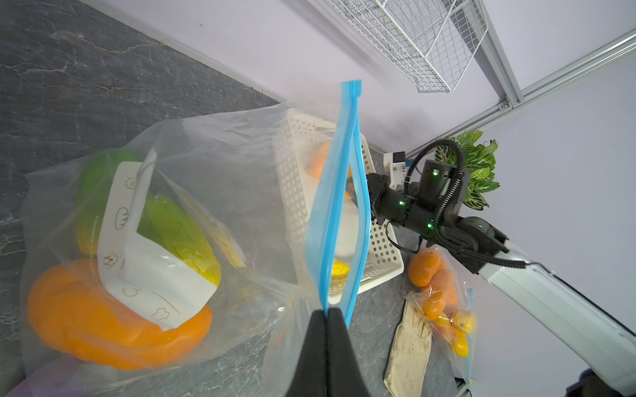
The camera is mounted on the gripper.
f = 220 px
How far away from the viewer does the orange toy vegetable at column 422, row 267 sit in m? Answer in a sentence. Along the camera's viewing axis, the orange toy vegetable at column 422, row 267 is 0.637 meters out.
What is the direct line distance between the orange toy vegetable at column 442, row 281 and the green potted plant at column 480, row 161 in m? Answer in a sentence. Measured point to point, the orange toy vegetable at column 442, row 281 and the green potted plant at column 480, row 161 are 0.316 meters apart.
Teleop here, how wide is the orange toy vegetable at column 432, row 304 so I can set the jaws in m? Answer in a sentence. The width of the orange toy vegetable at column 432, row 304 is 0.064 meters.
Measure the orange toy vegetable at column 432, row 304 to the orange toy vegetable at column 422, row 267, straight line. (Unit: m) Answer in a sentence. The orange toy vegetable at column 422, row 267 lies at a distance from the orange toy vegetable at column 432, row 304 of about 0.095 meters.
